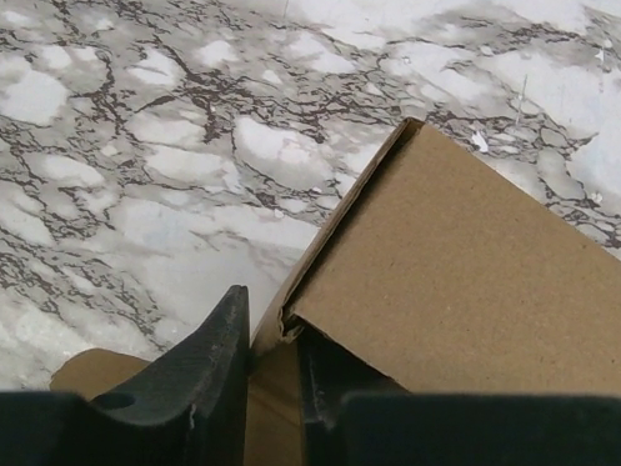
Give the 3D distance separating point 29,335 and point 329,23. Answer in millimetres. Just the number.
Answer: 164
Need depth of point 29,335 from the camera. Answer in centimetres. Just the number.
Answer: 16.4
